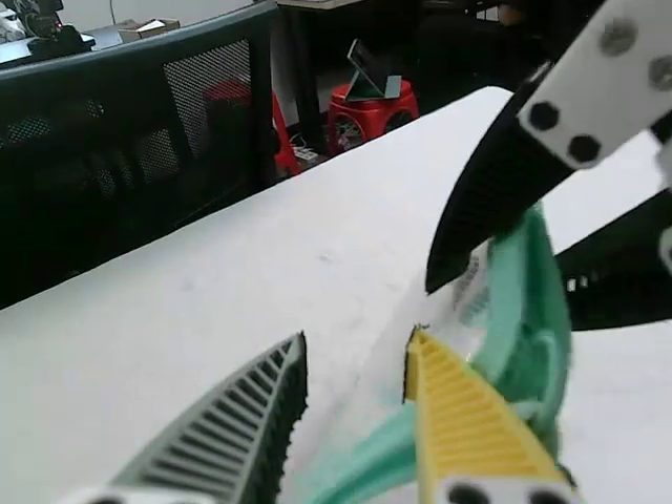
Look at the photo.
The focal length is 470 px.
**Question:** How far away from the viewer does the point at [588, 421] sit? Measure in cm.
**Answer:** About 28.6 cm

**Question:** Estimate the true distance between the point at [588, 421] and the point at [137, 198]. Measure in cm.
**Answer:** About 54.6 cm

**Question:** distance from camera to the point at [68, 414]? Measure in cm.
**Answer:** About 34.1 cm

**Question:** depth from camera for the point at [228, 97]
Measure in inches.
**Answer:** About 24.7 in

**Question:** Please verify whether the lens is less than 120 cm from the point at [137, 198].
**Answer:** Yes

